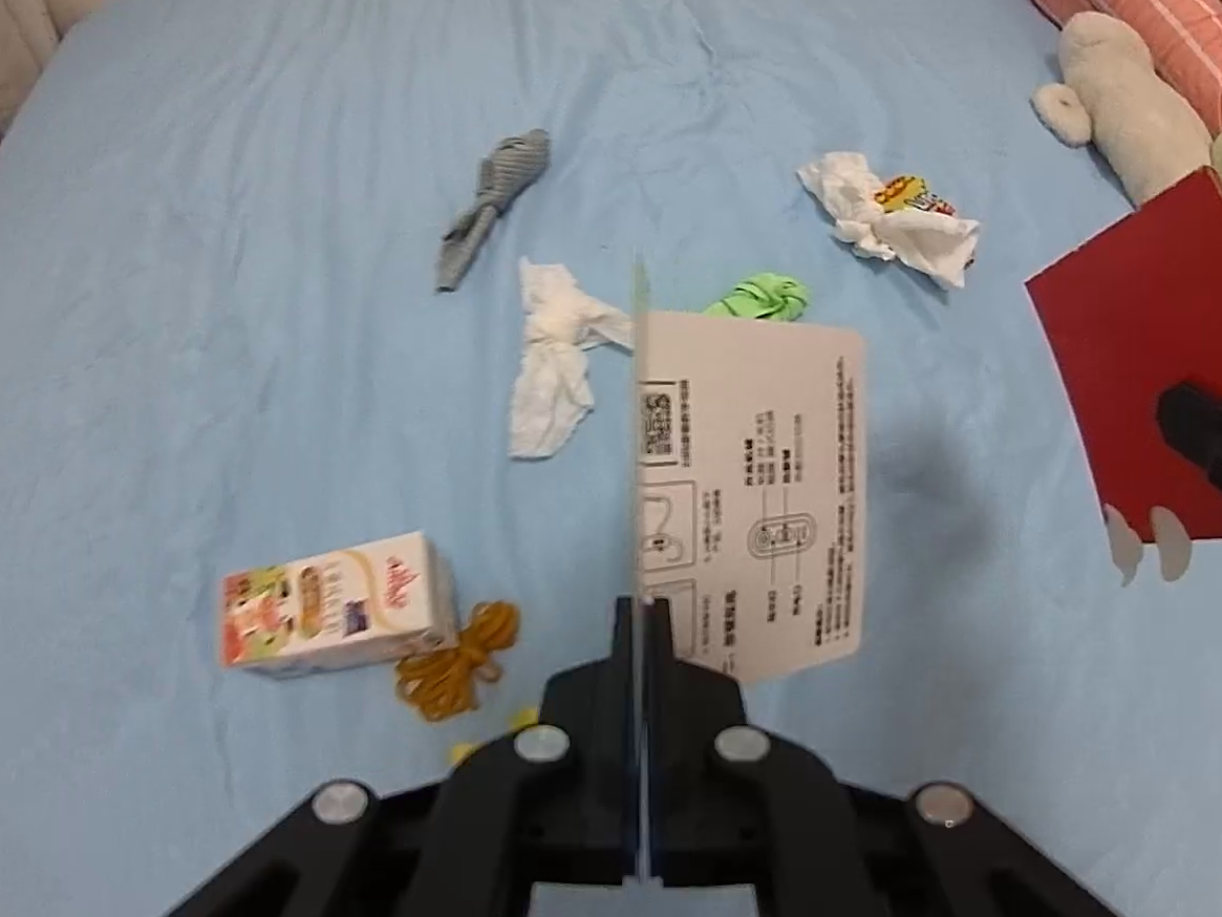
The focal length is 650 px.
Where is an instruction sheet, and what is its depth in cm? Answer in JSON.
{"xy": [754, 498], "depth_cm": 14.4}
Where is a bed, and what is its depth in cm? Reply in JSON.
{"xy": [323, 194], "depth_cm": 39.5}
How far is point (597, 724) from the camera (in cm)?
9.0
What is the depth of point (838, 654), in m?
0.162
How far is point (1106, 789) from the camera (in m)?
0.285
